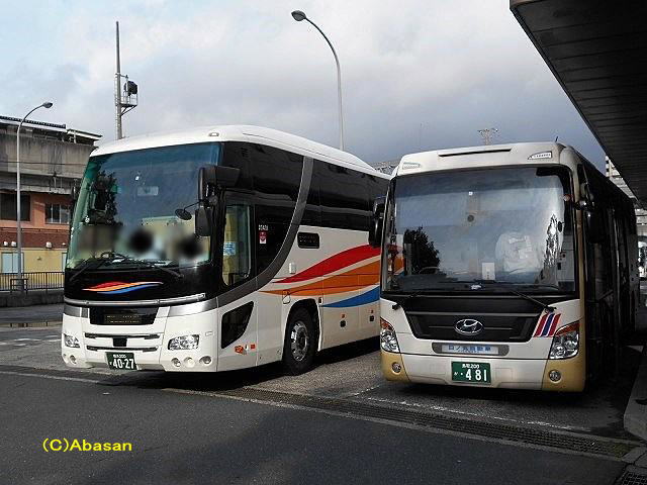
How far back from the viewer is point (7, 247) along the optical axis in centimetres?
4166

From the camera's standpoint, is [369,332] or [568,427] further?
[369,332]

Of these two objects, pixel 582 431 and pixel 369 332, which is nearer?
pixel 582 431

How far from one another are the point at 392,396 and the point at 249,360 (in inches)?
76.2

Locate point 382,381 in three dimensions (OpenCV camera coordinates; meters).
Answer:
(0.85, 2.00, 9.58)

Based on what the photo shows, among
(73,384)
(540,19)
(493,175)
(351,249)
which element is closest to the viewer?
(540,19)

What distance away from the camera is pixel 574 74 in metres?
8.47

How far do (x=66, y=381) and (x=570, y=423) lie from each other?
275 inches

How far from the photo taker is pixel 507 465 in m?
5.56

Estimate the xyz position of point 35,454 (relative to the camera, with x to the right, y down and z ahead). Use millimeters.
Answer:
(-2536, 1868, 5867)

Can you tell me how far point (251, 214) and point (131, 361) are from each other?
95.5 inches

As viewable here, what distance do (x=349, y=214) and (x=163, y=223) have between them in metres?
4.11

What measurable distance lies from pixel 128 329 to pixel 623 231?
969 cm

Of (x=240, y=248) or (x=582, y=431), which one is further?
(x=240, y=248)

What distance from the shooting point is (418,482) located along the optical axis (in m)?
5.11

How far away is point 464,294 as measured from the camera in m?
7.60

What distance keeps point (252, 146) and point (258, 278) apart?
182cm

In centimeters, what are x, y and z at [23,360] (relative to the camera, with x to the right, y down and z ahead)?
(-554, 218, 1229)

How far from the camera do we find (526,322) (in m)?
7.29

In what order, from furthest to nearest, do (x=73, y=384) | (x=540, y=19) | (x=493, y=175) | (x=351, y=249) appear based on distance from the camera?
(x=351, y=249) → (x=73, y=384) → (x=493, y=175) → (x=540, y=19)

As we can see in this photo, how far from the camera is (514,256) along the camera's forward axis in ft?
24.7

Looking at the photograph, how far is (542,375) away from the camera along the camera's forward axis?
7242 millimetres

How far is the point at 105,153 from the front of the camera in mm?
9227
